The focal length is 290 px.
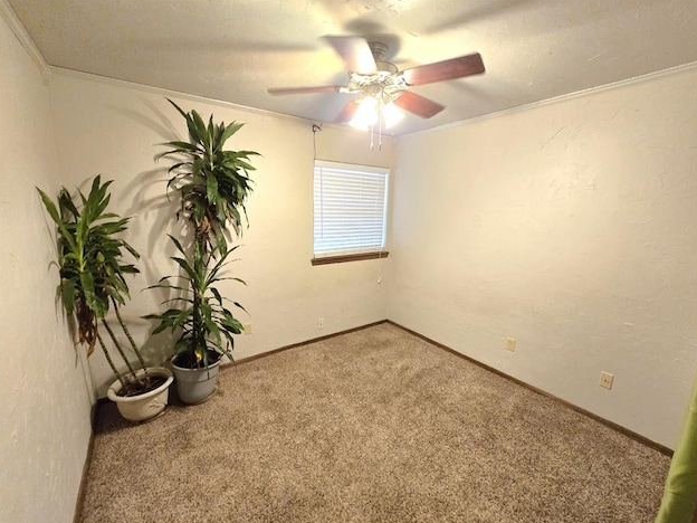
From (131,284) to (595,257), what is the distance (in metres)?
3.21

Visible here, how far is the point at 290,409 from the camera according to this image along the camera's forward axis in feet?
6.82

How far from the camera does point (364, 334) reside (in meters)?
3.30

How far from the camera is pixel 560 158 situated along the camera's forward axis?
2.04 meters

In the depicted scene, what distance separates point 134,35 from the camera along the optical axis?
4.49 ft

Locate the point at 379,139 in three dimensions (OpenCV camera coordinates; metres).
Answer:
(0.33, -1.30, 3.12)

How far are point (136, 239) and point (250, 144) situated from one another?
111 cm

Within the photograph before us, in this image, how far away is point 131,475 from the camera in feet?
5.13

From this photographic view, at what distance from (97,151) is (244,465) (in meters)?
2.13

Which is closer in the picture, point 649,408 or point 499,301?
point 649,408

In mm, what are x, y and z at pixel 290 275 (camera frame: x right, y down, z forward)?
(-554, 135, 2835)

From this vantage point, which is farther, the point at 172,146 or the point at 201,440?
the point at 172,146

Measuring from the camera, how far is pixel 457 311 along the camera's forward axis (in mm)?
2862

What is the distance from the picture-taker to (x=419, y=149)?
3.02 m

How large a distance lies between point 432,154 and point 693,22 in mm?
1808

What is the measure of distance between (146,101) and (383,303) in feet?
9.52

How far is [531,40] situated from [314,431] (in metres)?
2.42

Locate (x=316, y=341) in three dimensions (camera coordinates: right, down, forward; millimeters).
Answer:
(-335, 845, 3101)

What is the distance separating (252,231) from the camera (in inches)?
100.0

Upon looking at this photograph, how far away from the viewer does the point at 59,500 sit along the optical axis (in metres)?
1.16

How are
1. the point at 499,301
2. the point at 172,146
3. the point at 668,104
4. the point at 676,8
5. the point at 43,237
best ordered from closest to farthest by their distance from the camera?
the point at 676,8, the point at 43,237, the point at 668,104, the point at 172,146, the point at 499,301

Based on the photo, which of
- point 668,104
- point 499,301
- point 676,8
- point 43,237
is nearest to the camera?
point 676,8

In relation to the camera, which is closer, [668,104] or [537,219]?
[668,104]
